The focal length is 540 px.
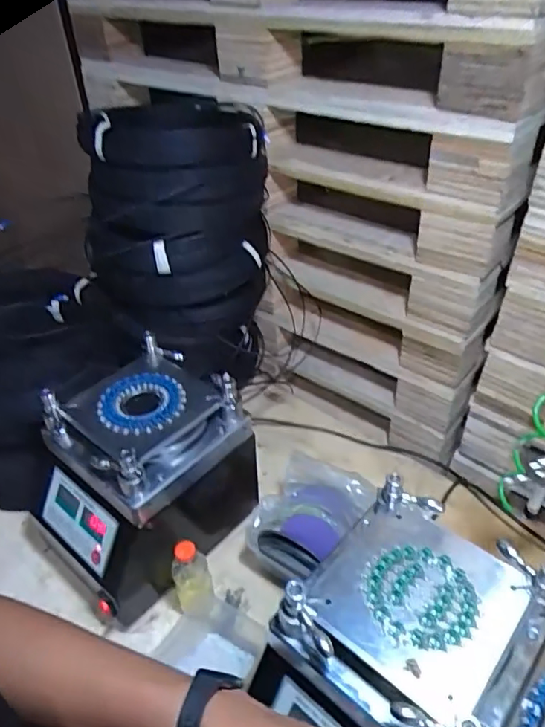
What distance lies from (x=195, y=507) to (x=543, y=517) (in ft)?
2.21

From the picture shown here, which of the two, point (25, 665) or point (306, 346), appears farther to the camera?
point (306, 346)

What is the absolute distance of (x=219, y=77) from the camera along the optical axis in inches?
40.76

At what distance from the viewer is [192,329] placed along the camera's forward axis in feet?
3.30

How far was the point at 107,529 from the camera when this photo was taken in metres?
0.73

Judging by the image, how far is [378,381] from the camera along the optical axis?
47.79 inches

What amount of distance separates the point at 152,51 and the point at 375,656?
1.17m

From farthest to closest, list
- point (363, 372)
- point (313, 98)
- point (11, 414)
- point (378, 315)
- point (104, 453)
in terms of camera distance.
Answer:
point (363, 372) → point (378, 315) → point (313, 98) → point (11, 414) → point (104, 453)

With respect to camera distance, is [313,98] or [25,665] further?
[313,98]

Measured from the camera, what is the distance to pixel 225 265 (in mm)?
979

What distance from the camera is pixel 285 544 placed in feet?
2.44

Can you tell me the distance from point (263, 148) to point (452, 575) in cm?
77.6

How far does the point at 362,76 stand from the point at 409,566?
81.8cm

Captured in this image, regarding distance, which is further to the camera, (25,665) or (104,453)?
(104,453)

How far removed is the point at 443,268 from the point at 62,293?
0.69m

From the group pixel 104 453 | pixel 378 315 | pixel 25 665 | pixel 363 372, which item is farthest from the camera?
pixel 363 372

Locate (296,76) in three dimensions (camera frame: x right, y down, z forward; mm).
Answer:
(43, -522, 996)

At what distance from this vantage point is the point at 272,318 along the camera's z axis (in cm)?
128.6

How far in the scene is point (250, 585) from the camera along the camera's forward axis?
83.7 centimetres

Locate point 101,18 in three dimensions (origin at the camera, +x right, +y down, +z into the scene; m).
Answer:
(-0.355, -0.716, 1.143)

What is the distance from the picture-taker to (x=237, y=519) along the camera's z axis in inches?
35.68

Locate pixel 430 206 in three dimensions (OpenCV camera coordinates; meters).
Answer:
(0.257, -0.256, 0.886)

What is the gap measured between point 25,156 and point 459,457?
1.21 metres
